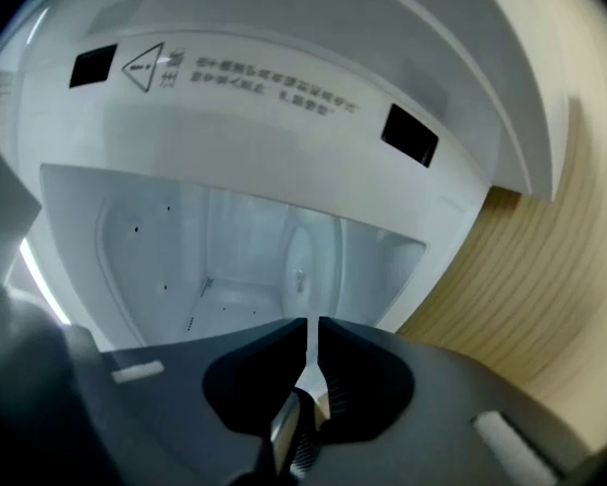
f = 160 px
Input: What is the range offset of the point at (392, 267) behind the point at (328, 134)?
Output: about 37 millimetres
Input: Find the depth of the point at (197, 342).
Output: about 49 millimetres
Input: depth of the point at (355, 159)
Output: about 52 millimetres
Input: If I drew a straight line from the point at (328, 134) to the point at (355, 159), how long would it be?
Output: about 13 millimetres
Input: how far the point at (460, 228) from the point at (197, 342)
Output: about 121 millimetres
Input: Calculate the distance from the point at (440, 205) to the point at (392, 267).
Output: about 44 millimetres
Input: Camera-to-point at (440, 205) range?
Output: about 52 millimetres
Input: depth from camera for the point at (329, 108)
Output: about 43 millimetres
